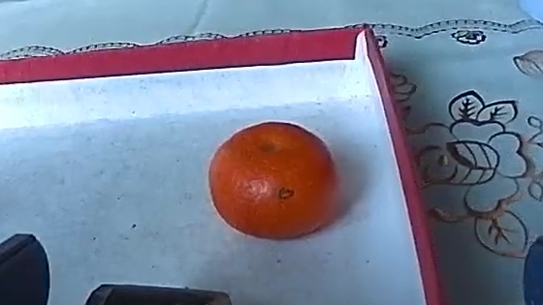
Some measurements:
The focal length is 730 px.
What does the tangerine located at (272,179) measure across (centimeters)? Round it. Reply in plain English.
Width-wise, the tangerine located at (272,179) comes in at 4 cm.
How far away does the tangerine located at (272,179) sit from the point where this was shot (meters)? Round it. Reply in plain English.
The tangerine located at (272,179) appears at a camera distance of 0.24 m.
